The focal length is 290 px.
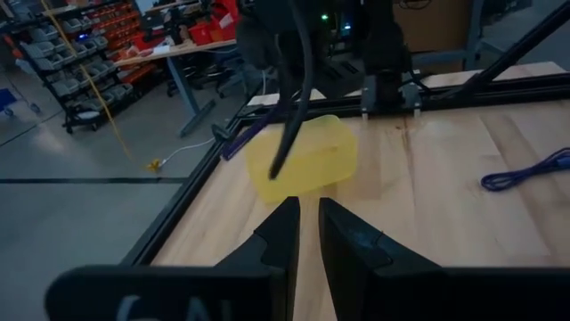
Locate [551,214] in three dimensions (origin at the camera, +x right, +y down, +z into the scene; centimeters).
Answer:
(33.1, 6.4, 35.7)

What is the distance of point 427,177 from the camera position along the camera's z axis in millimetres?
455

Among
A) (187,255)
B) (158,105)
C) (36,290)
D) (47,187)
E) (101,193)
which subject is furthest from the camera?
(158,105)

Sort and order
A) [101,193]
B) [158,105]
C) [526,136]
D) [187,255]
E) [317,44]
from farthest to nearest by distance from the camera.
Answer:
[158,105]
[101,193]
[526,136]
[187,255]
[317,44]

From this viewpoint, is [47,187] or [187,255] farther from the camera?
[47,187]

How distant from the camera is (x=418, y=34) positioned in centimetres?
183.1

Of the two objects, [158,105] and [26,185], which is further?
[158,105]

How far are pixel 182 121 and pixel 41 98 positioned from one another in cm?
254.7

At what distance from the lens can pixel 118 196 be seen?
2186 millimetres

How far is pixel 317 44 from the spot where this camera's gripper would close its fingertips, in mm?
253

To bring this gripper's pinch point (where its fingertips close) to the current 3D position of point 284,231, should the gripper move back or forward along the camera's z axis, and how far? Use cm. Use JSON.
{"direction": "back", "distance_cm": 3.4}

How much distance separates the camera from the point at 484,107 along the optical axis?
573 mm

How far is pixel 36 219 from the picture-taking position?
219.0 cm

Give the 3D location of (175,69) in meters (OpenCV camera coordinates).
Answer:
(-1.044, -0.868, 2.678)

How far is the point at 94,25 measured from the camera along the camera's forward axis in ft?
11.781

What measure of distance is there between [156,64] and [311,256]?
450.5 cm

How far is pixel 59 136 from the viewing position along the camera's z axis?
3.502 metres

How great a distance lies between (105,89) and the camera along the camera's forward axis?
3.647 m

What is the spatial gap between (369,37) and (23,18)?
4352mm

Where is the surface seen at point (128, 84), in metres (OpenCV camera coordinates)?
(-2.100, -1.047, 3.800)

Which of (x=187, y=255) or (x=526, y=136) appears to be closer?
(x=187, y=255)

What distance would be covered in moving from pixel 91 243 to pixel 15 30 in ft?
9.506

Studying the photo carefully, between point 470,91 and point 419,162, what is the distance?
224mm

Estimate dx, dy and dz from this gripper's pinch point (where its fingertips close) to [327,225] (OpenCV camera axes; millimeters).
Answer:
(3, 0, -19)

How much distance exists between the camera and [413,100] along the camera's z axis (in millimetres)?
605

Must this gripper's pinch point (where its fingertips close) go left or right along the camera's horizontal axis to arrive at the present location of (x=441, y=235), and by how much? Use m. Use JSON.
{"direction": "right", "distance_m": 0.188}

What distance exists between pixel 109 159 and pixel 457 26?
301.7 centimetres
